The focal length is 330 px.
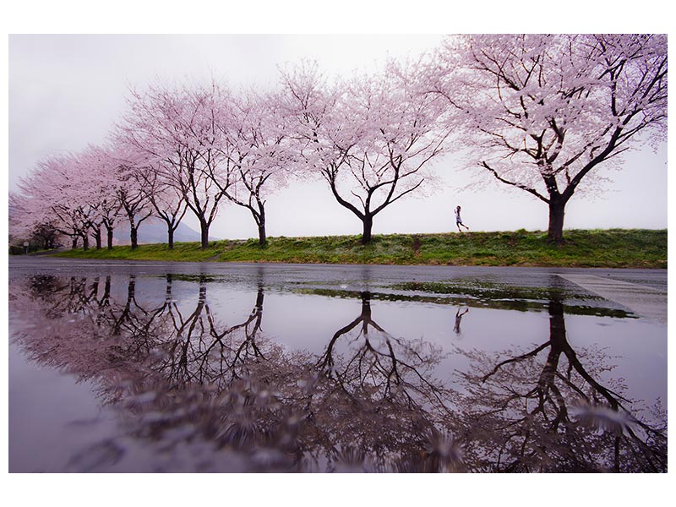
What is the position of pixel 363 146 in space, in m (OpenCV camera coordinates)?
(1.58, -6.55, 19.94)

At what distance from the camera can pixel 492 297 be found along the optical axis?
515cm

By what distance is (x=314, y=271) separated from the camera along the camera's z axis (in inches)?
422

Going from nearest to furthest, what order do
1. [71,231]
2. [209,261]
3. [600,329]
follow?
1. [600,329]
2. [209,261]
3. [71,231]

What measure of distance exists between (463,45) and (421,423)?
20429mm

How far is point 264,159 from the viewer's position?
71.7 ft

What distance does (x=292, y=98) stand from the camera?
71.0ft

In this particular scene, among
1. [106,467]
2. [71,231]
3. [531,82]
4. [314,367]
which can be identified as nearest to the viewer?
[106,467]

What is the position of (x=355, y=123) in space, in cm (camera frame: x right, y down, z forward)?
(106, -791, 1984)

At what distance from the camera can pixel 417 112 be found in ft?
63.3

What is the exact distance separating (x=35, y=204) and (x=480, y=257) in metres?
47.7

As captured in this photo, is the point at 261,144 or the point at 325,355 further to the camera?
the point at 261,144

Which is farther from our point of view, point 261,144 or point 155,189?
point 155,189

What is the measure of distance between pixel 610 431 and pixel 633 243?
63.7 ft

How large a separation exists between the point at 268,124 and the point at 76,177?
21.7 m

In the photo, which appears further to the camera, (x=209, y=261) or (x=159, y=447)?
(x=209, y=261)

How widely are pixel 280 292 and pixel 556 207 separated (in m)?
16.6

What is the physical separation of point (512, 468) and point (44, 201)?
48.4 metres

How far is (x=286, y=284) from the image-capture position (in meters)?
6.91

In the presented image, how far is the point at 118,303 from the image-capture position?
14.4 ft

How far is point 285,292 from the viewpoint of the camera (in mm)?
5586

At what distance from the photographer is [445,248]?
1748 centimetres

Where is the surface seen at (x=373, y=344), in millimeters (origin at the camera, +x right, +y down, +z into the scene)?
(288, 746, 2672)
